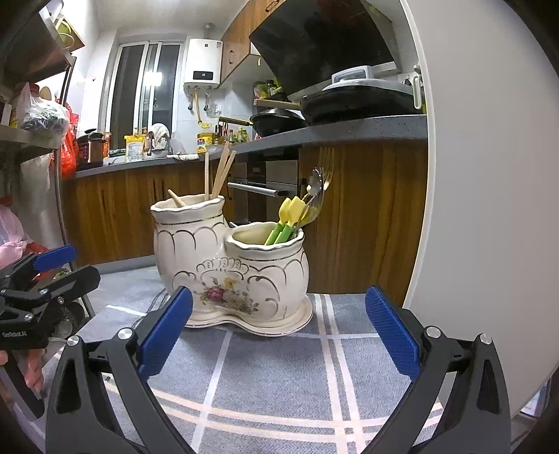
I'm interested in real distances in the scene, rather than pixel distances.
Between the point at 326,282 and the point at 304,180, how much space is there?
0.974 feet

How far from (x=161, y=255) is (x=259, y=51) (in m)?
1.588

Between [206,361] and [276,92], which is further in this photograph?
[276,92]

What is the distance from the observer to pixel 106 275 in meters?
1.221

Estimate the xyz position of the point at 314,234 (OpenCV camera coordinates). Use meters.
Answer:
(0.106, 0.015, 0.609)

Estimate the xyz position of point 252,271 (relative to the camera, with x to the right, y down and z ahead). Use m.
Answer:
(-0.022, 0.039, 0.193)

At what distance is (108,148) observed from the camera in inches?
58.06

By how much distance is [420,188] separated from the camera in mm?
316

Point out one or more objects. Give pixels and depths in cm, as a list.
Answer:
- fragile ceramic holder (230,269): 20.2 cm

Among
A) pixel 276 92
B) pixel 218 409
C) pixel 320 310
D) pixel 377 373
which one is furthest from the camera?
pixel 276 92

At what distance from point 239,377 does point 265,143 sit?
702 mm

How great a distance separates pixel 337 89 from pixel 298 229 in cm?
34.2

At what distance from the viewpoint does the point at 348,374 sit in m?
0.168

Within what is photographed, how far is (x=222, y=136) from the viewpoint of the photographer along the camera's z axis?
5.805ft

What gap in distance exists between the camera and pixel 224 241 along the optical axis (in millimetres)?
211

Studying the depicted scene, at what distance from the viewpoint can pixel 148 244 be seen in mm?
1385

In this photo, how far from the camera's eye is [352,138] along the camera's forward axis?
400mm

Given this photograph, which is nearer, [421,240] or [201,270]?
[201,270]
